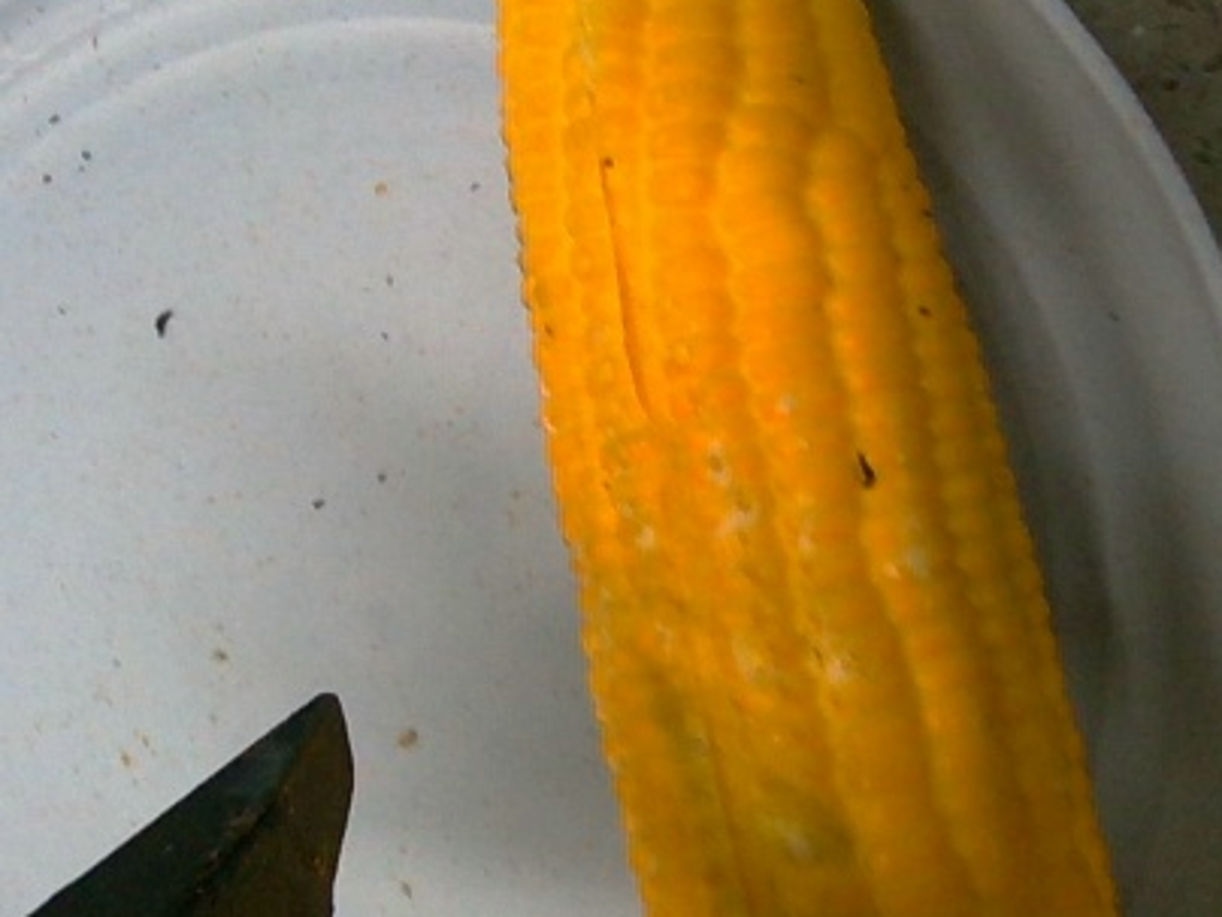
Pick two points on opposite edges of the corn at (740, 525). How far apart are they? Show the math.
True size ≈ 4.4 cm
Opposite edges: (573, 562), (1007, 467)
Apparent size = √((1007 - 573)² + (562 - 467)²) = 444 px
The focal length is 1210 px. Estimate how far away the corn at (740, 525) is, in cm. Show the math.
Depth = focal length · true size / apparent size = 1210 · 4.4 / 444 = 12.0 cm
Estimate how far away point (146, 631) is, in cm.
16.1
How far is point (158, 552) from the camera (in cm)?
16.1
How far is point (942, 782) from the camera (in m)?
0.109
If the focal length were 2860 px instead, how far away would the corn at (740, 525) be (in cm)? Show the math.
Depth = focal length · true size / apparent size = 2860 · 4.4 / 444 = 28.3 cm
